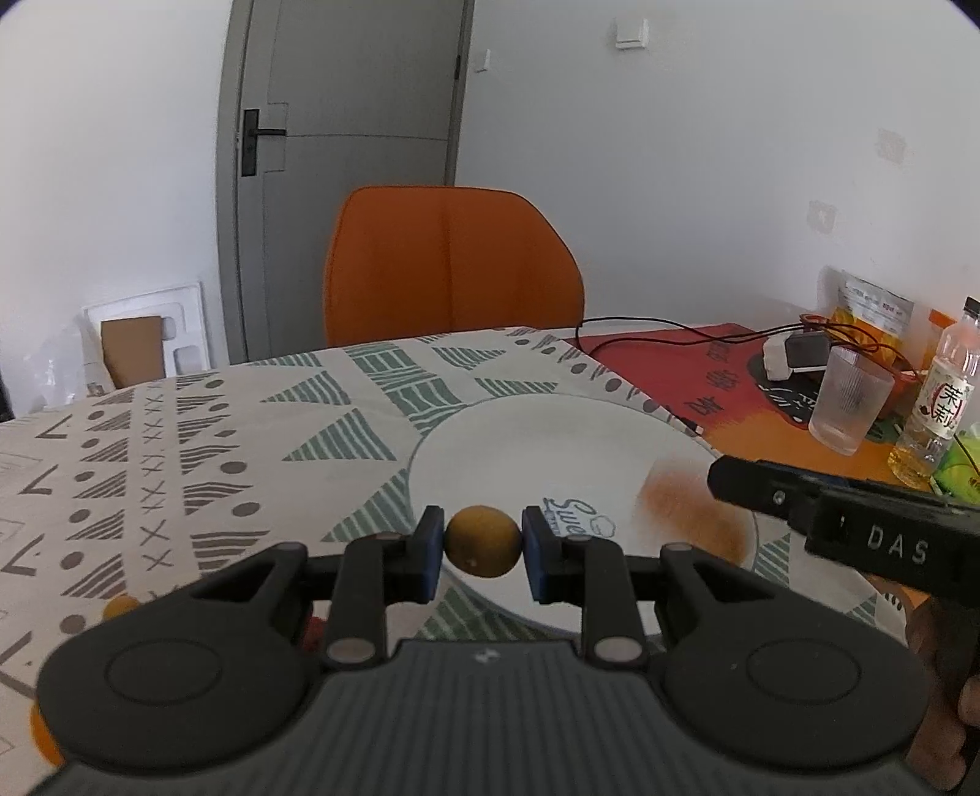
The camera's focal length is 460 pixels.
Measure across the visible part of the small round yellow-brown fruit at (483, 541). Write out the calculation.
Actual size ≈ 2.2 cm
Edge pixels: (477, 577), (489, 507)
Apparent size = √((489 − 477)² + (577 − 507)²) = 71 px
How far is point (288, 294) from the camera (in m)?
1.477
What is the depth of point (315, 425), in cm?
33.1
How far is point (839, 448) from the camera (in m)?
0.395
